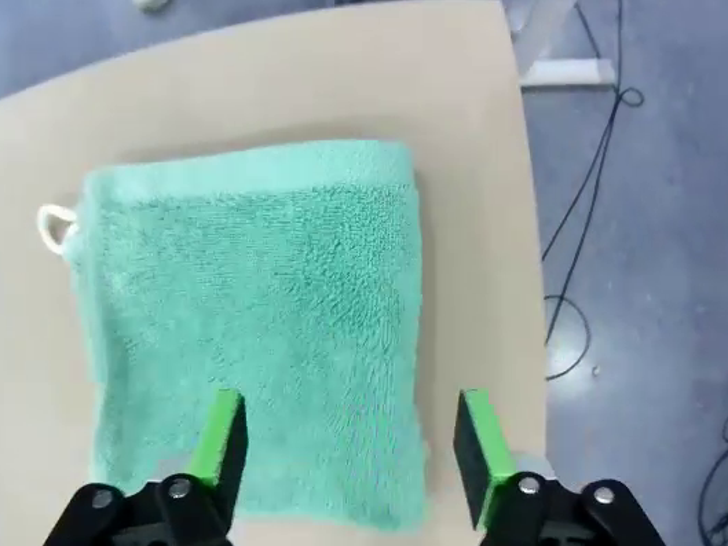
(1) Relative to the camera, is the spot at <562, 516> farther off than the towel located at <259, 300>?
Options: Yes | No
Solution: No
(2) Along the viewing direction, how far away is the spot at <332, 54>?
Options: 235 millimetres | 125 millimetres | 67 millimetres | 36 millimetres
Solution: 235 millimetres
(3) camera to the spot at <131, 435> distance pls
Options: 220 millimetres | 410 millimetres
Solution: 220 millimetres
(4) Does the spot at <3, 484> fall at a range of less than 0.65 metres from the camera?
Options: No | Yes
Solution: Yes
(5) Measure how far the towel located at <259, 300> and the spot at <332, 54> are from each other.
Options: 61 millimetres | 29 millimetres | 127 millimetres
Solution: 127 millimetres
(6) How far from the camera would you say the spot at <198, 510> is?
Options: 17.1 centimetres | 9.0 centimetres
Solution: 9.0 centimetres
